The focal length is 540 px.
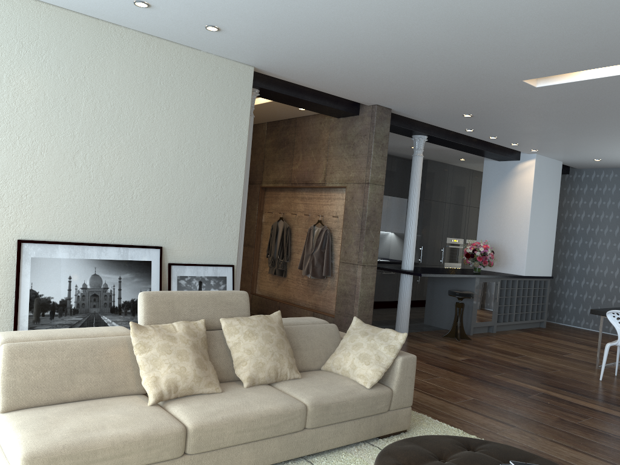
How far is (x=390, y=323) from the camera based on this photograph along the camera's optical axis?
8.63m

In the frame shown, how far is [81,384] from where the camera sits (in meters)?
2.91

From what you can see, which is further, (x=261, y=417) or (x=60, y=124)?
(x=60, y=124)

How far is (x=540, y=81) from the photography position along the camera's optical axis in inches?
205

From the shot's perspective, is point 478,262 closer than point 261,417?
No

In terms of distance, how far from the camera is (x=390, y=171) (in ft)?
35.0

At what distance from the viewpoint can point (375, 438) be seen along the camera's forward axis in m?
3.74

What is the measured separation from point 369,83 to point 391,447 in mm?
3956

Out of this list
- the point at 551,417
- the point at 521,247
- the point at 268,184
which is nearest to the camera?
the point at 551,417

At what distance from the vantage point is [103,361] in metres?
3.04

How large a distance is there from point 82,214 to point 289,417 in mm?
2530

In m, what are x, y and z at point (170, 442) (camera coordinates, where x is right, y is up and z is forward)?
(-0.70, -1.05, 2.68)

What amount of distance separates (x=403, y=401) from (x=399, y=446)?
1.09 meters

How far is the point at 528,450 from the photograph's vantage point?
382 cm

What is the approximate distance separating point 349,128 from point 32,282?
4.17 m

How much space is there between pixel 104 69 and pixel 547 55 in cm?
365

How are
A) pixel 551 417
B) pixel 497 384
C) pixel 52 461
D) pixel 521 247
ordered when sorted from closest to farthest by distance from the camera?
1. pixel 52 461
2. pixel 551 417
3. pixel 497 384
4. pixel 521 247

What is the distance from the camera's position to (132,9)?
13.7 feet

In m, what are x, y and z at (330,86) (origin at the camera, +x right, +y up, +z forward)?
(0.22, 1.61, 5.93)

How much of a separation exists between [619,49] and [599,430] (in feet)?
9.91

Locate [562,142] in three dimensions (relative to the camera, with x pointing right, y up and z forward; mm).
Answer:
(3691, 1316, 7858)

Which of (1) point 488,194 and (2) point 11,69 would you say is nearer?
(2) point 11,69

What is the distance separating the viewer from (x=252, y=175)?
8584mm
